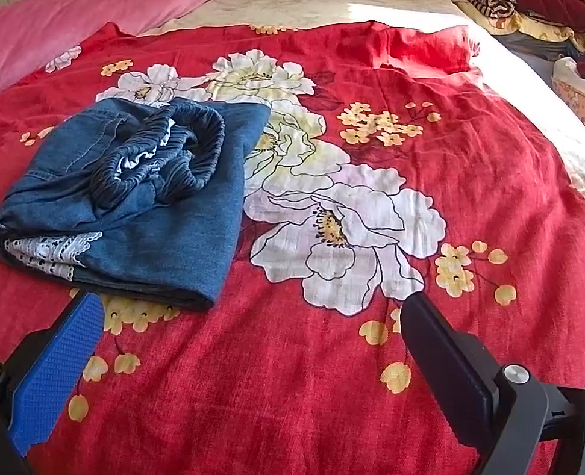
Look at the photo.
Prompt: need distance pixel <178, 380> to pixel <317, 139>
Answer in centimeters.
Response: 25.2 centimetres

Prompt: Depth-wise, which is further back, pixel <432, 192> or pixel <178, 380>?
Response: pixel <432, 192>

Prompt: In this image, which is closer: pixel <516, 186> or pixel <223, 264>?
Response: pixel <223, 264>

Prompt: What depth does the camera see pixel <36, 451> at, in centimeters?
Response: 16.5 centimetres

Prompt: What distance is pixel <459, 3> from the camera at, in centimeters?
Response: 124.8 centimetres

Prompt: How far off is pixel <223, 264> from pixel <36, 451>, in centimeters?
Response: 18.1 centimetres

